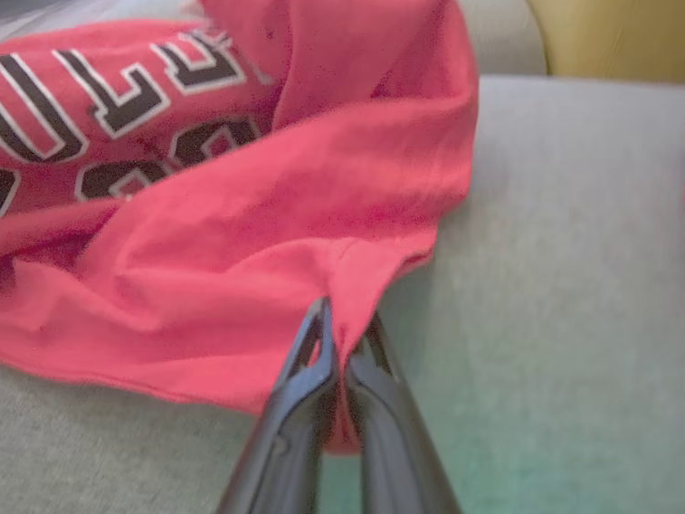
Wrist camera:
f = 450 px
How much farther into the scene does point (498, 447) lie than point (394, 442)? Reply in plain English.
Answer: Just about 2.3 inches.
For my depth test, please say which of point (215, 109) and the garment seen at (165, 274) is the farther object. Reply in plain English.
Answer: Point (215, 109) is the farther one.
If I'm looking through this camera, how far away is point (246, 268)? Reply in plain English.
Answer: Depth: 5.5 inches.
